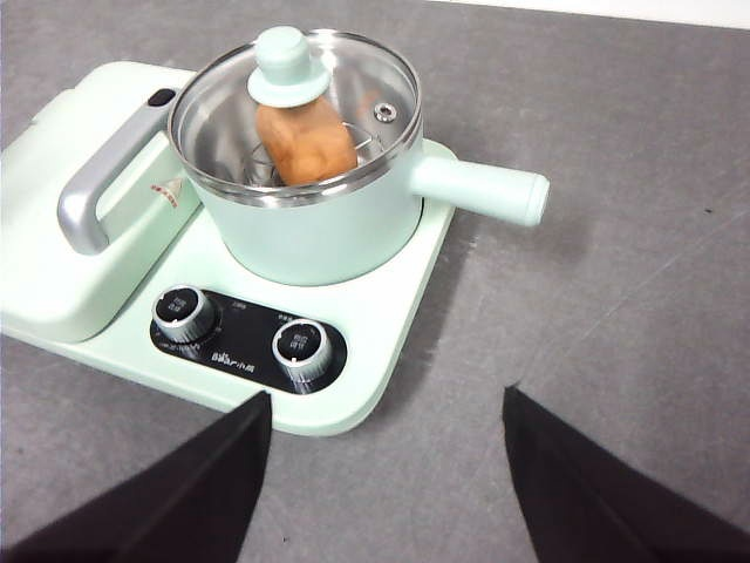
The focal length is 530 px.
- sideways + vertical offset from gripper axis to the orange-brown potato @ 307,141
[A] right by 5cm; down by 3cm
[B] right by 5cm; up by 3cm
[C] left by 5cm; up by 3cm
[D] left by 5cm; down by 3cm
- C
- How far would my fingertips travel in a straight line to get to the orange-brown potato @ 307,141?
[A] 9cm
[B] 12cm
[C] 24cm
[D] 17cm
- C
